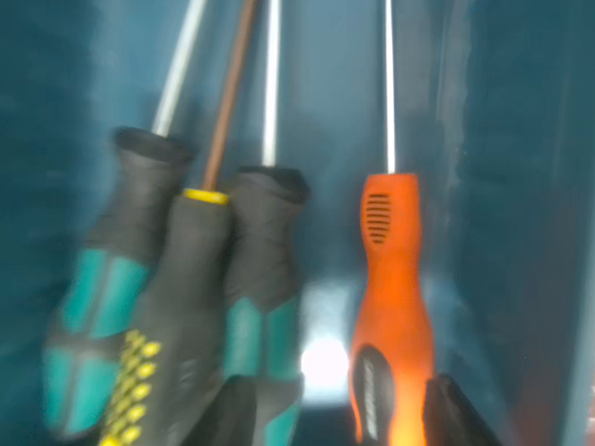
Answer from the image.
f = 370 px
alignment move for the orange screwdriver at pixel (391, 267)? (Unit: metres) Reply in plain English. Needs 0.018 metres to the right and 0.005 metres up to point at the orange screwdriver at pixel (391, 267).
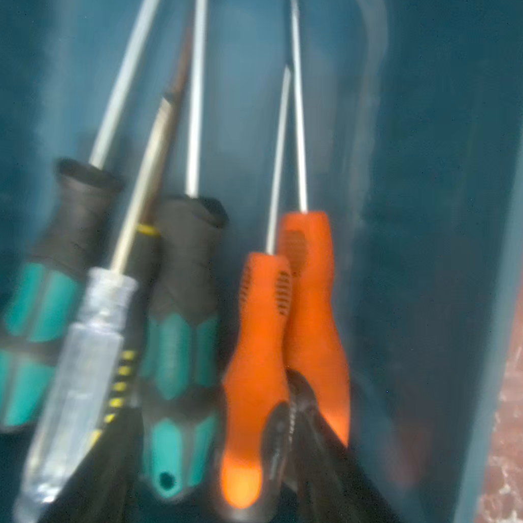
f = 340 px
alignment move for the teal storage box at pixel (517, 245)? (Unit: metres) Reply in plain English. Needs 0.075 metres to the right and 0.046 metres up to point at the teal storage box at pixel (517, 245).
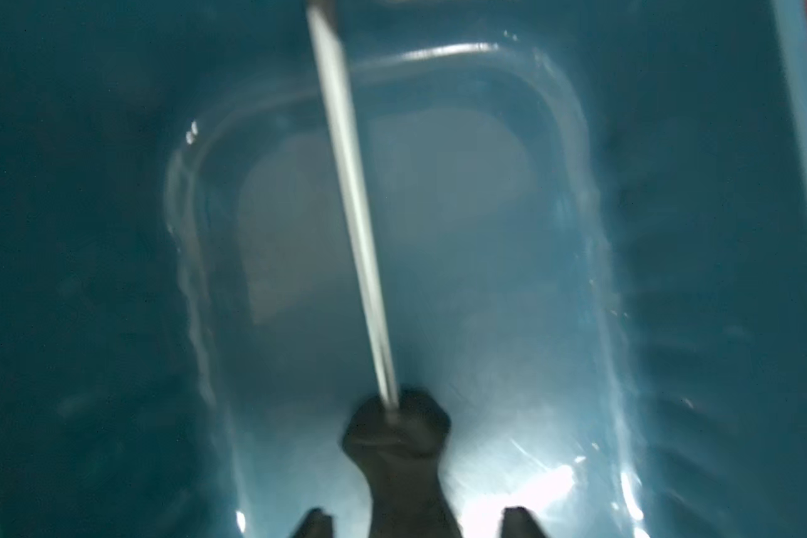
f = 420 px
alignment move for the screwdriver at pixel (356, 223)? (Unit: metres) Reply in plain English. Needs 0.018 metres to the left and 0.045 metres up to point at the screwdriver at pixel (356, 223).
